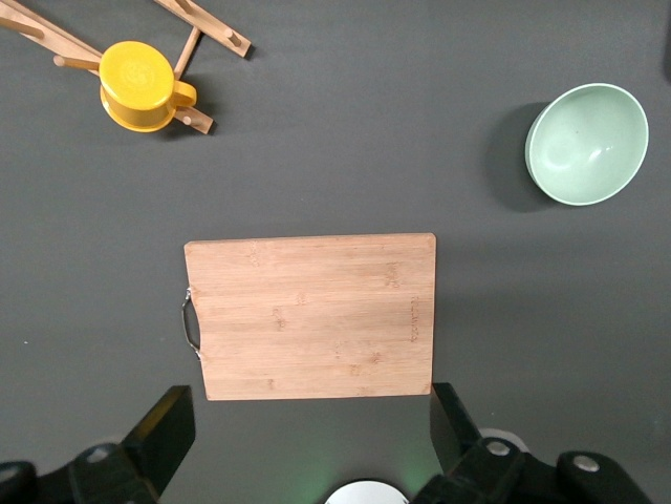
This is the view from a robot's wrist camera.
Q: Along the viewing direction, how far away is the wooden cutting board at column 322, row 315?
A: The wooden cutting board sits about 56.1 cm away.
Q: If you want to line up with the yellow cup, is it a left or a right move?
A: The yellow cup? left.
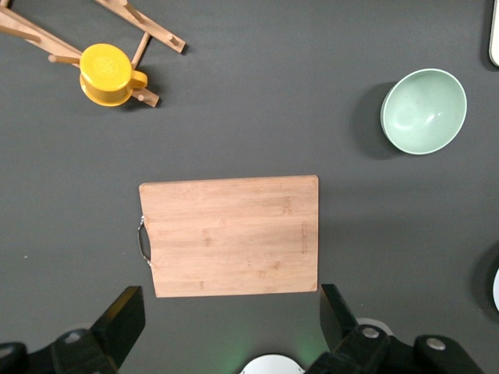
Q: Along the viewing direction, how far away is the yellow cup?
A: The yellow cup sits about 42.0 cm away.
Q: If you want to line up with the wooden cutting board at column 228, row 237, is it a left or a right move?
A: The wooden cutting board? left.
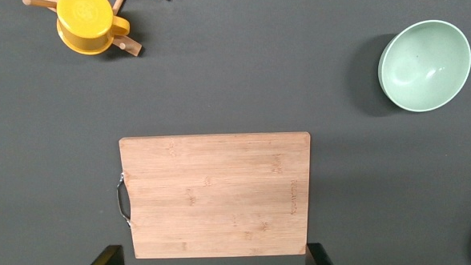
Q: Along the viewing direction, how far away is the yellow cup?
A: The yellow cup sits about 39.8 cm away.
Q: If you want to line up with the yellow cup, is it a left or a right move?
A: The yellow cup? left.
